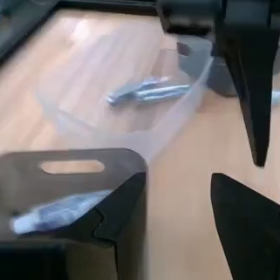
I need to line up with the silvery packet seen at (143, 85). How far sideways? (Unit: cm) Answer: left 2.8 cm
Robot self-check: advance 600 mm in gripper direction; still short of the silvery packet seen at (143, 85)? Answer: no
